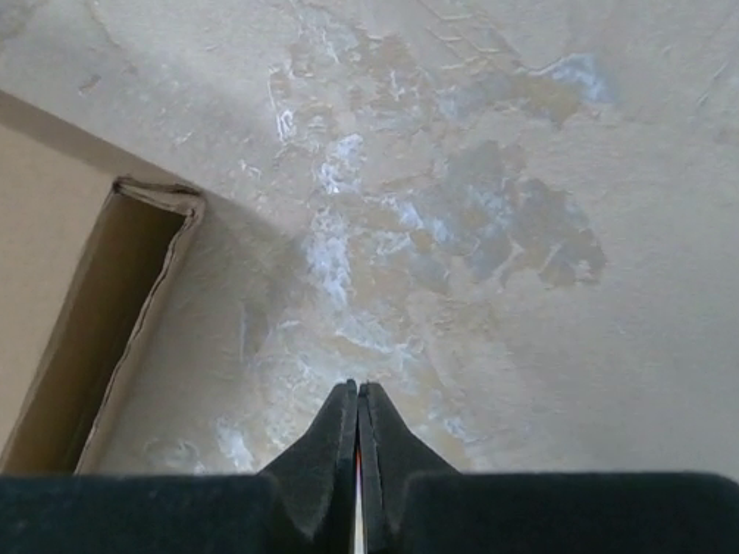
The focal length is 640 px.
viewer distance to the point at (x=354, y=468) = 0.092 metres
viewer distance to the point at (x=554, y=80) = 0.204 metres
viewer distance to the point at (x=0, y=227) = 0.160 metres
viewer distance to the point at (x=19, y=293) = 0.161 metres
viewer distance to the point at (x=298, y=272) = 0.217 metres
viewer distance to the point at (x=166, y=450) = 0.226 metres
